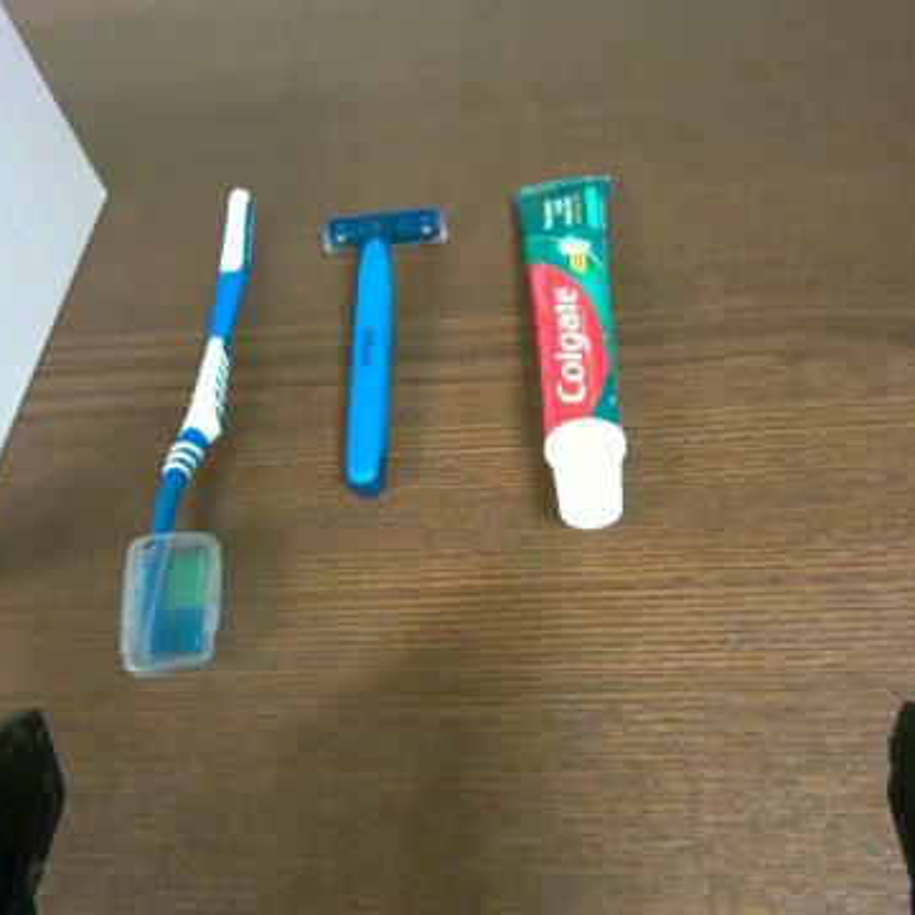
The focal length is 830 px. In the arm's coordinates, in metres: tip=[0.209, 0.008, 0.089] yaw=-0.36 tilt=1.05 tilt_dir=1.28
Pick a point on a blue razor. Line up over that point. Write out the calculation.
Blue razor: pixel (377, 344)
Going straight down, the gripper lands at: (510, 888)
Offset right in the image ≈ -0.036 m
Offset up in the image ≈ 0.149 m
Image right, in the arm's axes = (cos(yaw), sin(yaw)) = (cos(-0.36), sin(-0.36)) = (0.936, -0.352)
Image up, in the arm's axes = (-sin(yaw), cos(yaw)) = (0.352, 0.936)
Move = offset right * image right + offset up * image up = -0.036 * (0.936, -0.352) + 0.149 * (0.352, 0.936) = (0.019, 0.152) m
Target = tip + move = (0.209, 0.008) + (0.019, 0.152) = (0.228, 0.160) m
Distance to move = sqrt(0.019^2 + 0.152^2) = 0.153 m
Already lined up (within 0.02 m)? 0.153 >= 0.02, so no
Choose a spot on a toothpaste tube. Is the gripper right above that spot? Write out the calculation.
Toothpaste tube: pixel (573, 344)
Going straight down, the gripper lands at: (510, 888)
Offset right in the image ≈ 0.024 m
Offset up in the image ≈ 0.136 m
Image right, in the arm's axes = (cos(yaw), sin(yaw)) = (cos(-0.36), sin(-0.36)) = (0.936, -0.352)
Image up, in the arm's axes = (-sin(yaw), cos(yaw)) = (0.352, 0.936)
Move = offset right * image right + offset up * image up = 0.024 * (0.936, -0.352) + 0.136 * (0.352, 0.936) = (0.070, 0.119) m
Target = tip + move = (0.209, 0.008) + (0.070, 0.119) = (0.279, 0.127) m
Distance to move = sqrt(0.070^2 + 0.119^2) = 0.138 m
Lined up (within 0.02 m)? 0.138 >= 0.02, so no
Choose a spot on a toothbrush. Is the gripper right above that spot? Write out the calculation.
Toothbrush: pixel (196, 435)
Going straight down, the gripper lands at: (510, 888)
Offset right in the image ≈ -0.089 m
Offset up in the image ≈ 0.120 m
Image right, in the arm's axes = (cos(yaw), sin(yaw)) = (cos(-0.36), sin(-0.36)) = (0.936, -0.352)
Image up, in the arm's axes = (-sin(yaw), cos(yaw)) = (0.352, 0.936)
Move = offset right * image right + offset up * image up = -0.089 * (0.936, -0.352) + 0.120 * (0.352, 0.936) = (-0.041, 0.144) m
Target = tip + move = (0.209, 0.008) + (-0.041, 0.144) = (0.168, 0.152) m
Distance to move = sqrt((-0.041)^2 + 0.144^2) = 0.150 m
Lined up (within 0.02 m)? 0.150 >= 0.02, so no
